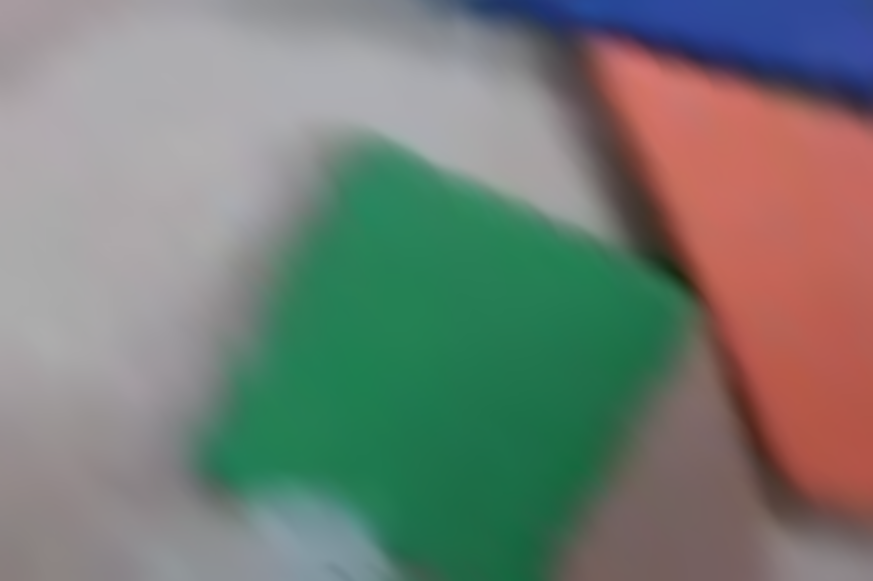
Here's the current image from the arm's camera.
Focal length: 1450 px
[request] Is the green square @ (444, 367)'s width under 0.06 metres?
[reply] yes
